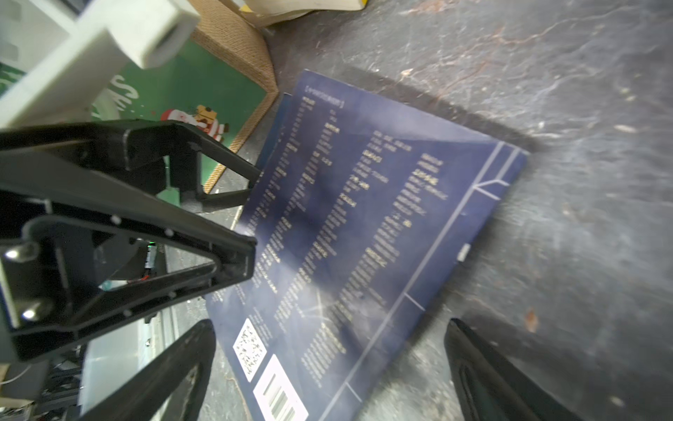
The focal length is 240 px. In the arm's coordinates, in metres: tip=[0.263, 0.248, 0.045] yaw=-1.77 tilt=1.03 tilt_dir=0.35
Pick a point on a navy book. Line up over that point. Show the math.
Navy book: pixel (382, 186)
Spot straight below the gripper: (360, 333)
Offset right in the image ≈ 0.020 m
Offset up in the image ≈ 0.061 m
Image right, in the arm's axes = (cos(yaw), sin(yaw)) = (cos(-1.77), sin(-1.77)) = (-0.198, -0.980)
Image up, in the arm's axes = (-sin(yaw), cos(yaw)) = (0.980, -0.198)
Move = offset right · image right + offset up · image up = 0.020 · (-0.198, -0.980) + 0.061 · (0.980, -0.198) = (0.056, -0.032) m
Goal = tip + move = (0.263, 0.248) + (0.056, -0.032) = (0.319, 0.216) m
Distance to move = √(0.056² + (-0.032)²) = 0.064 m
Lined up already (within 0.02 m)? 0.064 ≥ 0.02, so no
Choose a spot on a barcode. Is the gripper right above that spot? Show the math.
Barcode: pixel (279, 401)
Spot straight below the gripper: (360, 333)
Offset right in the image ≈ -0.057 m
Offset up in the image ≈ -0.037 m
Image right, in the arm's axes = (cos(yaw), sin(yaw)) = (cos(-1.77), sin(-1.77)) = (-0.198, -0.980)
Image up, in the arm's axes = (-sin(yaw), cos(yaw)) = (0.980, -0.198)
Move = offset right · image right + offset up · image up = -0.057 · (-0.198, -0.980) + (-0.037) · (0.980, -0.198) = (-0.025, 0.063) m
Goal = tip + move = (0.263, 0.248) + (-0.025, 0.063) = (0.238, 0.311) m
Distance to move = √((-0.025)² + 0.063²) = 0.068 m
Lined up (within 0.02 m)? 0.068 ≥ 0.02, so no
